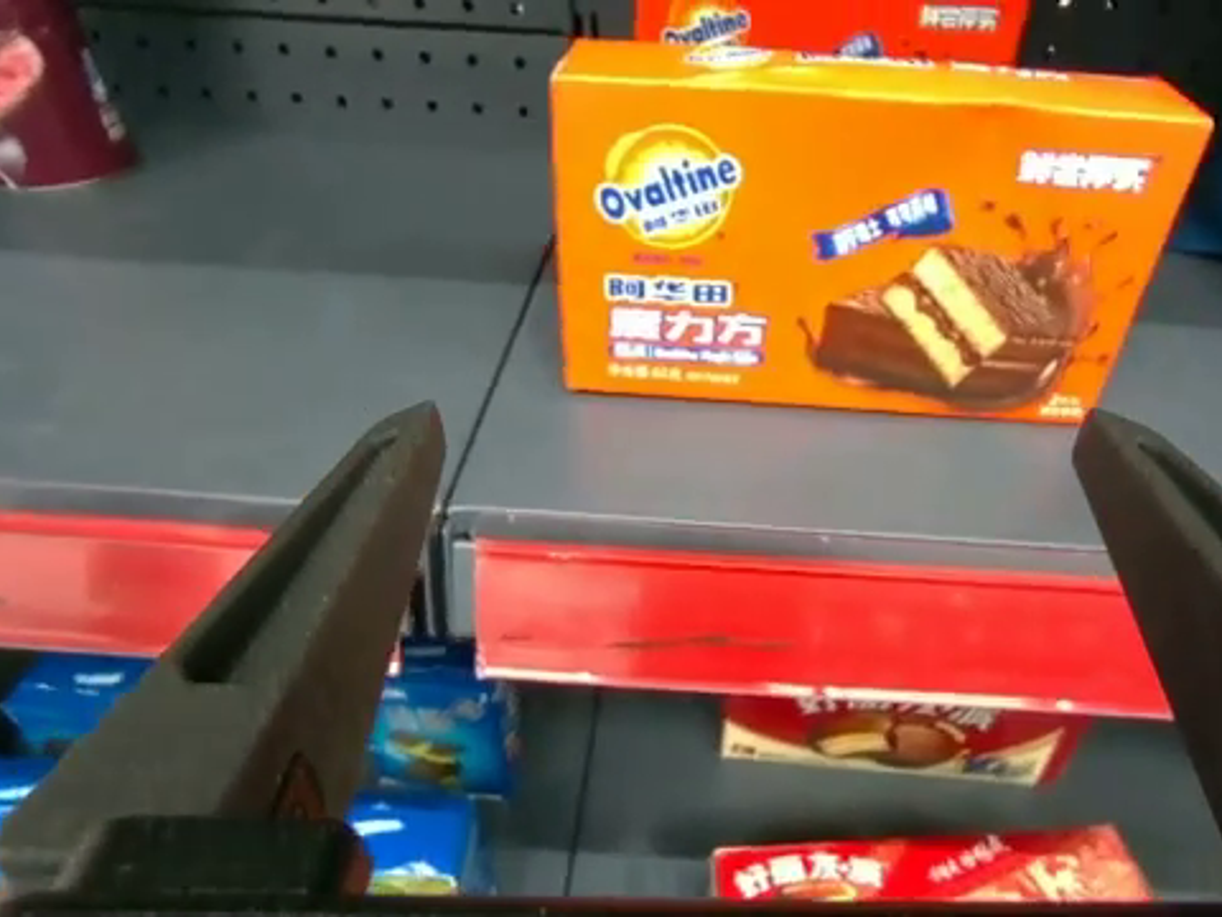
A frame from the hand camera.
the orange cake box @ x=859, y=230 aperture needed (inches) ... 4.2
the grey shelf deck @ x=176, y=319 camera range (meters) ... 0.303
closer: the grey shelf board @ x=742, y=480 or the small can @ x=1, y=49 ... grey shelf board
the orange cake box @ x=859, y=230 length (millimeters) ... 176
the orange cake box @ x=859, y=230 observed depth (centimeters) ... 24.1
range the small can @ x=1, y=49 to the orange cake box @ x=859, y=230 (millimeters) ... 359
